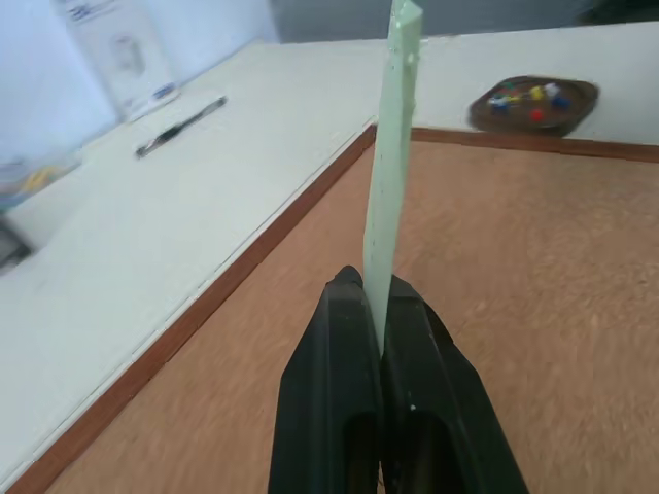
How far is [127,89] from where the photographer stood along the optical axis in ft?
1.93

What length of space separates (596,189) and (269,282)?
0.694ft

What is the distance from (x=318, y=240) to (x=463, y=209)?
3.83 inches

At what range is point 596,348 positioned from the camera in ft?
0.57

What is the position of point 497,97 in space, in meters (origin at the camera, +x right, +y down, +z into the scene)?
(0.150, -0.138, 0.364)

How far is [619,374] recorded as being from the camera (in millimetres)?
165

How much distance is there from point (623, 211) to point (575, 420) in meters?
0.14

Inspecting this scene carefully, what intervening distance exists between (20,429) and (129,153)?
0.37 m

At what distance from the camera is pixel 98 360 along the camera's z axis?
9.90 inches

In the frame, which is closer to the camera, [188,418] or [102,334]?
[188,418]

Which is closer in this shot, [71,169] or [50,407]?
[50,407]

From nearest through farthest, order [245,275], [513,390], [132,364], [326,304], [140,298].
1. [326,304]
2. [513,390]
3. [132,364]
4. [245,275]
5. [140,298]

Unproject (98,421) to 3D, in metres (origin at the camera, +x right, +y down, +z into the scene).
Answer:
(-0.122, 0.090, 0.209)

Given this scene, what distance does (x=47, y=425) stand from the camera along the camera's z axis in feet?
0.73

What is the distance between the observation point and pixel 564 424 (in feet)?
0.51

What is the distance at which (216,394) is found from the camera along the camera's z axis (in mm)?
204

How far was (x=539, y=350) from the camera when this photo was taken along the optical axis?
0.18 meters

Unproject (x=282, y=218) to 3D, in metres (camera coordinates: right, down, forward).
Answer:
(-0.036, -0.023, 0.302)

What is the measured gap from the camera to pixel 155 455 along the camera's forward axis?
187 millimetres

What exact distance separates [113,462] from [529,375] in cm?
19.5

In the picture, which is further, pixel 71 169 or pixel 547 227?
pixel 71 169

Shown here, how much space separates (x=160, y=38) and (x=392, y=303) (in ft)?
2.35

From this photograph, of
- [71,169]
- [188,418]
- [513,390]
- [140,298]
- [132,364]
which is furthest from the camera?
[71,169]
